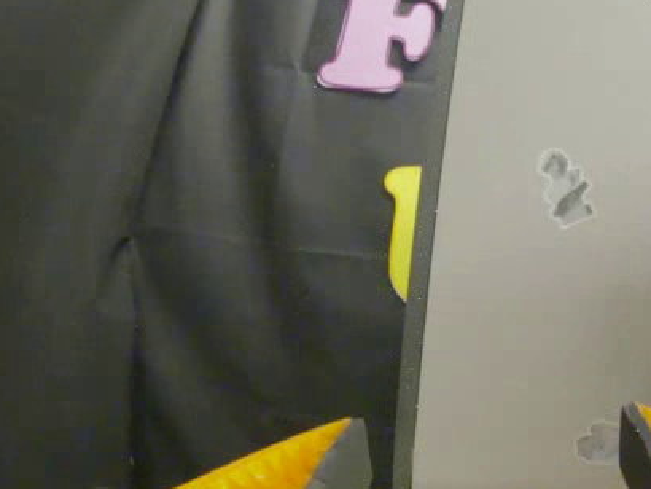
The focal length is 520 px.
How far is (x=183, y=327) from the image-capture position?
1.055 metres

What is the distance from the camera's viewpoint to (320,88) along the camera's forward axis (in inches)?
40.99

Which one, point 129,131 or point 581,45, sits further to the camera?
point 129,131

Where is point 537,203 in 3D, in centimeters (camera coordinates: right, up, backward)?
(17.3, 3.7, -39.0)

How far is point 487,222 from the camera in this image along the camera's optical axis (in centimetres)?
41.0

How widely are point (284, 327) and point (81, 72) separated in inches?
27.41

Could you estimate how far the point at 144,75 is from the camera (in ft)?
3.332

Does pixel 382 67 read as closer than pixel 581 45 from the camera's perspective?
No

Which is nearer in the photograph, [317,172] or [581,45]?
[581,45]

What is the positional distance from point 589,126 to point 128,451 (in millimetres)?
1162

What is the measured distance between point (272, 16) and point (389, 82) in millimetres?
345

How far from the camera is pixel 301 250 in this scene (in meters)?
1.029

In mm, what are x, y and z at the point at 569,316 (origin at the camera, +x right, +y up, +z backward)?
(193, -72, -379)

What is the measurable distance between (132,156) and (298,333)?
21.03 inches

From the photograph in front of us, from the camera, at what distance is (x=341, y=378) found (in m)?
1.009

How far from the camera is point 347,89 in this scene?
102.9 cm

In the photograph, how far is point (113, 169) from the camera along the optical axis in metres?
0.986

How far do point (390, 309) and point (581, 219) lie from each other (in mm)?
640

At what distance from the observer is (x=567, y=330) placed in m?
0.380

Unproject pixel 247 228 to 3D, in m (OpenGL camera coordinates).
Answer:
(-0.163, 0.033, -1.048)

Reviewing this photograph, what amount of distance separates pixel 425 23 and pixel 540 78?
721 millimetres
